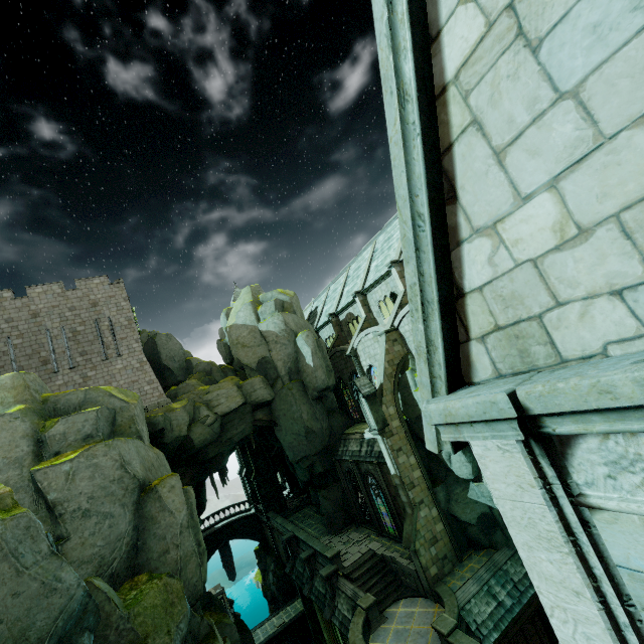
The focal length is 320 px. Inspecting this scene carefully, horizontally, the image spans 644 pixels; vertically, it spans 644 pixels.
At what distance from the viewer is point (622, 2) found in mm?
1438

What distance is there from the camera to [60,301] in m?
26.0

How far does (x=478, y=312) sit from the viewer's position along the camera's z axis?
2.39 meters

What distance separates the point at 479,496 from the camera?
66.1 ft

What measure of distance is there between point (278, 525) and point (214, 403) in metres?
17.9

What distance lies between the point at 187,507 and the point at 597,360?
62.3 feet

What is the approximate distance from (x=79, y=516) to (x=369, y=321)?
2410 cm

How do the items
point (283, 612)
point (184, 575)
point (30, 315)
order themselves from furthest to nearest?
point (283, 612) > point (30, 315) > point (184, 575)

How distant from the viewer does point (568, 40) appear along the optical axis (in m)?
1.62

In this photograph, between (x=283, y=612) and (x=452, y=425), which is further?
(x=283, y=612)

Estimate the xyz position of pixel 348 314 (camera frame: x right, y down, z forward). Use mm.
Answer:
(2854, -808, 34469)

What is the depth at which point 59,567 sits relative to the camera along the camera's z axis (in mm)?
7910

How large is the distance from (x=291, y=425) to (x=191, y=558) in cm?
1401

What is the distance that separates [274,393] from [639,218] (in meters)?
28.8

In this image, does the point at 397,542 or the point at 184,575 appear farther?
the point at 397,542

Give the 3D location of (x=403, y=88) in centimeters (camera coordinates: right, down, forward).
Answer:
(57, -165, 227)

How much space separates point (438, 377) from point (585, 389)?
1113 mm

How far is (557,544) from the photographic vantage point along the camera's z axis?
1893 mm

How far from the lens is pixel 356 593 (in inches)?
781

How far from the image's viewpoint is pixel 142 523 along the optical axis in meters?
14.1

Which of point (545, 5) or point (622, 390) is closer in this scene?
point (622, 390)

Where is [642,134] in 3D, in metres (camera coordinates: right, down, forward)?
(1.47, -0.86, 1.48)

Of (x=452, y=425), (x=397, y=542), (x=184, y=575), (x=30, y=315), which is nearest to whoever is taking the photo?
(x=452, y=425)
